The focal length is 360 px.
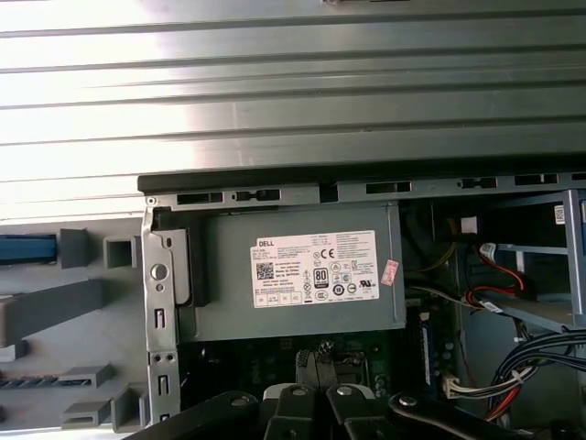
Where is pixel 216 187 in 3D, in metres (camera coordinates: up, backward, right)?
(0.021, -0.211, -0.044)

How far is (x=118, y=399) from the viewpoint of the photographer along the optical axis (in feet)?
1.097

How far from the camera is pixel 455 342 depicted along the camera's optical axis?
362mm

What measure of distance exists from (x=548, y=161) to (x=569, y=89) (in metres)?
0.250

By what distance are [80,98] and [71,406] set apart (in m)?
0.313

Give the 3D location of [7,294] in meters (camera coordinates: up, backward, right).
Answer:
(-0.070, -0.355, -0.282)

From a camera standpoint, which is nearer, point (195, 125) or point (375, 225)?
point (375, 225)

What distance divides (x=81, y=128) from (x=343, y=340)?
0.349m

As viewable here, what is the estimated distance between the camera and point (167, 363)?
0.205 m

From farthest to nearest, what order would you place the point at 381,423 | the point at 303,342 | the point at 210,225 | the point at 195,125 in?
the point at 195,125, the point at 303,342, the point at 210,225, the point at 381,423

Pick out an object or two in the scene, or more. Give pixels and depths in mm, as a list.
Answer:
- power supply (302, 276): 222 mm

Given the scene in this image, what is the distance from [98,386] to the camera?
1.133 feet

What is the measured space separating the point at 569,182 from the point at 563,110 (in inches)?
9.12

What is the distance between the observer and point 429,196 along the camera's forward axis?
0.216m

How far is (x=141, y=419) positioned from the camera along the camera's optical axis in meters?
0.331

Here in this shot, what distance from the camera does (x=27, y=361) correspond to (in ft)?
1.191

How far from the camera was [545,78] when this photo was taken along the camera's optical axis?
0.388m

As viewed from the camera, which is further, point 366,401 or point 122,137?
point 122,137
